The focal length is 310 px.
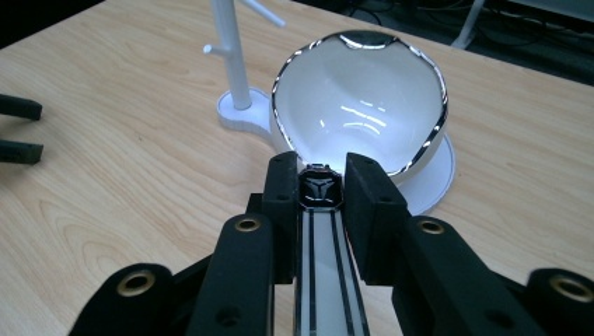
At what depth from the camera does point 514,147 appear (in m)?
0.309

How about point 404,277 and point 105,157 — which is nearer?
point 404,277

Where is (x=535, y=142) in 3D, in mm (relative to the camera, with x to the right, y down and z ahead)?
(248, -27, 313)

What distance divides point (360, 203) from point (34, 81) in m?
0.514

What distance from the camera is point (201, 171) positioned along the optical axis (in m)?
0.306

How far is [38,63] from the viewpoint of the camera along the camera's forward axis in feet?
1.436

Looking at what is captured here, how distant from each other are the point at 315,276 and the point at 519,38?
2.032 m

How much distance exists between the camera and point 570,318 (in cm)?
5.0

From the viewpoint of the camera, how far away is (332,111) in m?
0.290

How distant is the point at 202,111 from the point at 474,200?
302mm

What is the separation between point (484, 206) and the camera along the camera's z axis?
0.270m

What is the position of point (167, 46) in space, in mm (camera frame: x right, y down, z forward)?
(-191, -180, 450)

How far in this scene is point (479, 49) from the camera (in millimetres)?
1539

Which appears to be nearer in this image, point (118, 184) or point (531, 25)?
point (118, 184)

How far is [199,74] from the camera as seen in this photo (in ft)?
1.326

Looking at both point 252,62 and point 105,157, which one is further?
point 252,62

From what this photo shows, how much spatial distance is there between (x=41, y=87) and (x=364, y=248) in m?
0.501

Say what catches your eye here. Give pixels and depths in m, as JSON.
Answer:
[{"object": "small black-and-silver clasp", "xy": [320, 189], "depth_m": 0.114}, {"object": "strap", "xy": [325, 280], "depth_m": 0.076}, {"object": "bowl", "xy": [360, 98], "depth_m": 0.290}]
